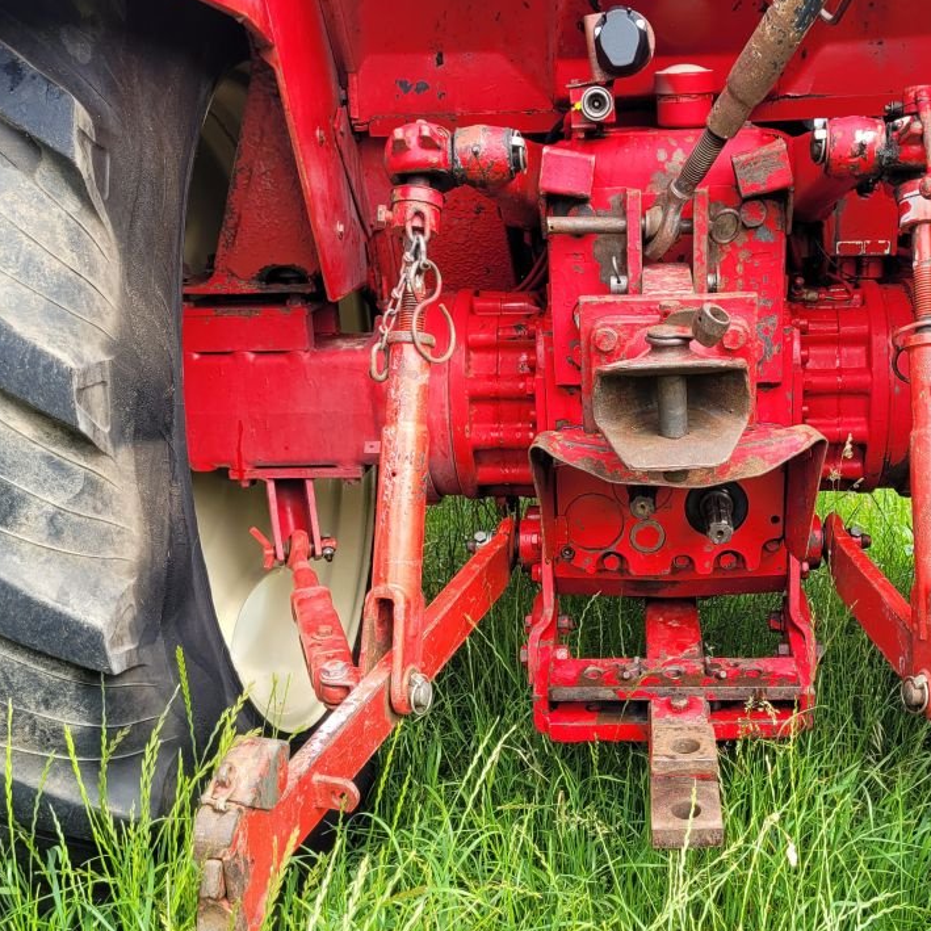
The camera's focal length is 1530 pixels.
Find the depth of the metal chain. Answer in centimetres. Return JSON. Answer: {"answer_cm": 160}
